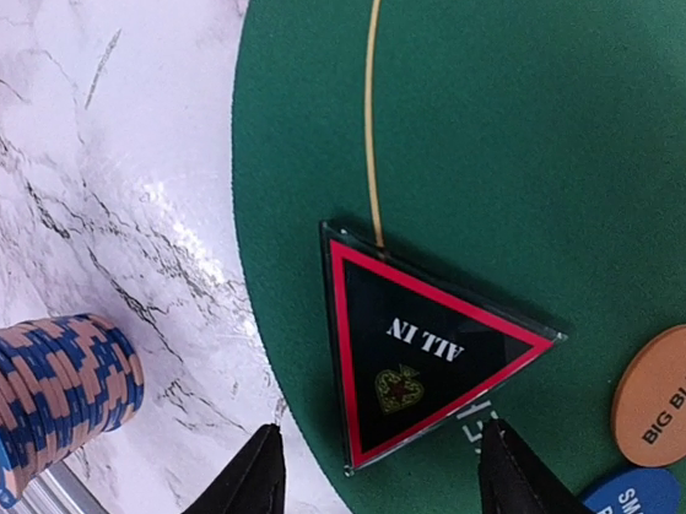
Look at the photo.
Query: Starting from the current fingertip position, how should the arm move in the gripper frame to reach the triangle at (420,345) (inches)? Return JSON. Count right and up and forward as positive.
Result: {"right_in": 0.3, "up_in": 0.8, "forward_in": 0.6}
